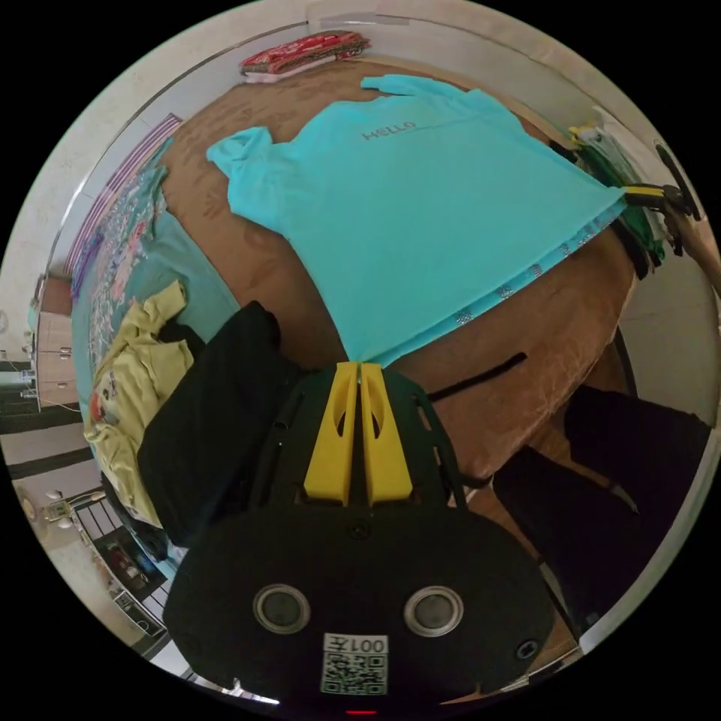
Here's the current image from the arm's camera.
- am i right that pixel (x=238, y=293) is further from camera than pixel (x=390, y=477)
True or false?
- true
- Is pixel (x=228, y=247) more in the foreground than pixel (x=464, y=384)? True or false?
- false
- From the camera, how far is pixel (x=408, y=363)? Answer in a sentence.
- Its depth is about 24.6cm.
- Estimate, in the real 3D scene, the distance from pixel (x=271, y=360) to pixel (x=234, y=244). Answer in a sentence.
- It's about 24.8cm.
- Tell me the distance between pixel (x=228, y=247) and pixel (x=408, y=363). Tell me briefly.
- ~34.0cm
